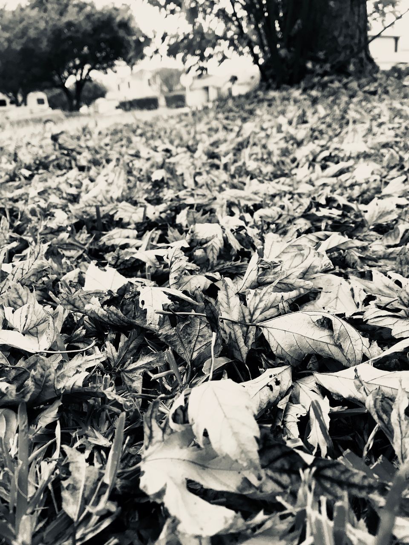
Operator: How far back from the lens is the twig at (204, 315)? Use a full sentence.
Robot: In camera coordinates, the twig at (204, 315) has a depth of 445 mm.
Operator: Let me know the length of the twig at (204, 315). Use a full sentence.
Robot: At full length, the twig at (204, 315) measures close to 84 mm.
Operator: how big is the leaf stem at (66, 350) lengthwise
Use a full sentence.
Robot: The physical length of the leaf stem at (66, 350) comes to roughly 44 mm.
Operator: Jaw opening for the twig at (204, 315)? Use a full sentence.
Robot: For the twig at (204, 315), the width is 2 mm.
